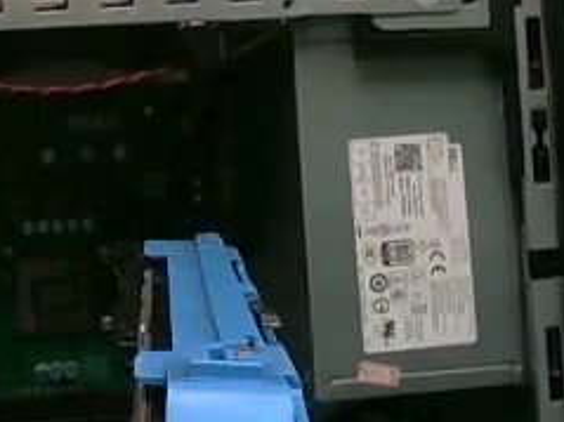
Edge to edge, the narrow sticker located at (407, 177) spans 0.041m.
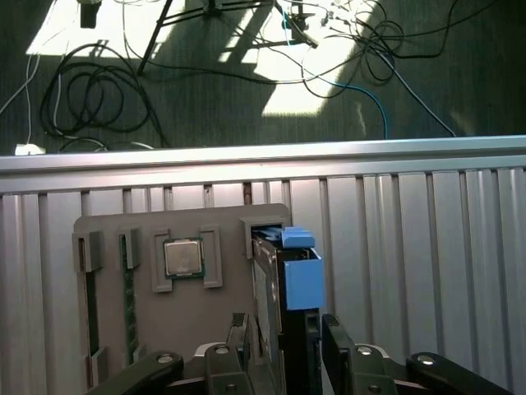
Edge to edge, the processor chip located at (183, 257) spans 0.034m.
